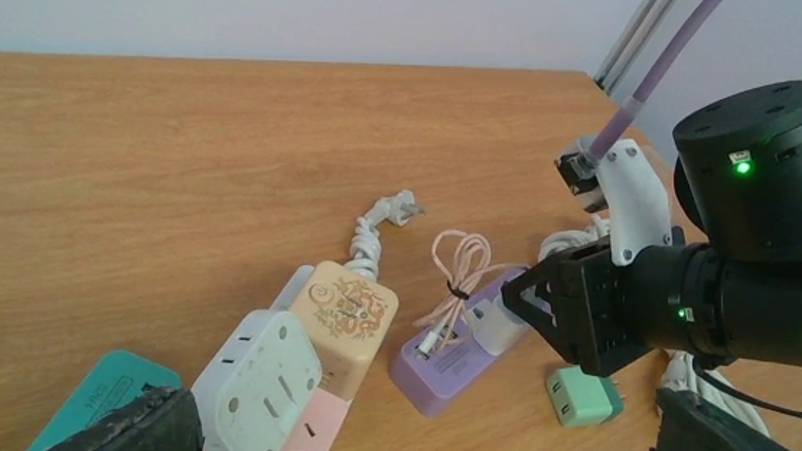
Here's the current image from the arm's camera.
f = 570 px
The forward offset of the plug near <253, 392> from the gripper's fingertips along the approach axis is 0.11 metres.
The left/right gap between the gripper fingers and the plug near <253, 392> measures 0.07 metres left.
From the fingertips, the distance to the purple power strip near <432, 381> comes to 0.30 metres.
